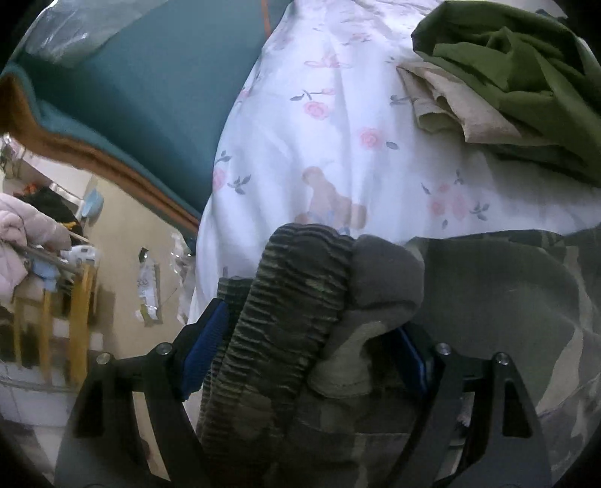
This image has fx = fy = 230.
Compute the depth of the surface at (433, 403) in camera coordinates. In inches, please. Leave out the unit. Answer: 2
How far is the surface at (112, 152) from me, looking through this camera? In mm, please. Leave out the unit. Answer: 86
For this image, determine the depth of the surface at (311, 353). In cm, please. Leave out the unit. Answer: 8
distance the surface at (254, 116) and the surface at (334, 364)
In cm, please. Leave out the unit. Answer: 17
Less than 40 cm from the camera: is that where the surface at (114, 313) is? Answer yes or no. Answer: no
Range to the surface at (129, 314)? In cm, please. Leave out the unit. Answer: 77
